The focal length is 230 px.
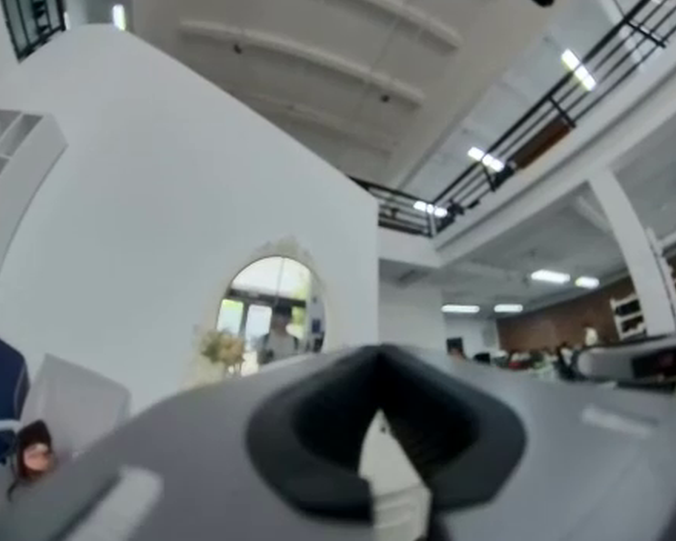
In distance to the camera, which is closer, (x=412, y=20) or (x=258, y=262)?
(x=258, y=262)

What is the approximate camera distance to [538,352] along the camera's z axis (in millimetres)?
3909

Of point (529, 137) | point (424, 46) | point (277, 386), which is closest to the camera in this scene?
point (277, 386)

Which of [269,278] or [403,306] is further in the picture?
[403,306]

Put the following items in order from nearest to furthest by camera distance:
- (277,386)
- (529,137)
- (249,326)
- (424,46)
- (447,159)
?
(277,386) < (249,326) < (529,137) < (424,46) < (447,159)

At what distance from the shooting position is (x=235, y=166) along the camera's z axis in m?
1.10

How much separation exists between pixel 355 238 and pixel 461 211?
312.6cm

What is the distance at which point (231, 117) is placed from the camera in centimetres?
120.6

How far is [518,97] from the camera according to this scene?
122.45 inches

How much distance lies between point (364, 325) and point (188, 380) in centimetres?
75.2

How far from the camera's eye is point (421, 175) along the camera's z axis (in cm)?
510.2

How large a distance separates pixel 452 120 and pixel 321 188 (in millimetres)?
3680

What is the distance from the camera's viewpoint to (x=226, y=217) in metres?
1.00

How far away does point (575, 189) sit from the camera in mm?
1367

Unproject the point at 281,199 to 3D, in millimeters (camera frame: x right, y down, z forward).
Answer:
(-290, -354, 1128)

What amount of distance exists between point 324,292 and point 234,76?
530.0cm

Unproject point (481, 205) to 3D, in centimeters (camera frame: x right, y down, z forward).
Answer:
(181.9, -79.6, 249.1)

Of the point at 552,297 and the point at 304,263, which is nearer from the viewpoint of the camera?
the point at 304,263

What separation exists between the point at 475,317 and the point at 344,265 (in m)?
6.20

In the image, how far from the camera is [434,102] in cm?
366.1

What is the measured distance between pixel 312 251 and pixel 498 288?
5258 mm

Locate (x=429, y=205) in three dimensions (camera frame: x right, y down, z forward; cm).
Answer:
(155.6, -110.1, 361.7)

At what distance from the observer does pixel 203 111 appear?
1.15 m
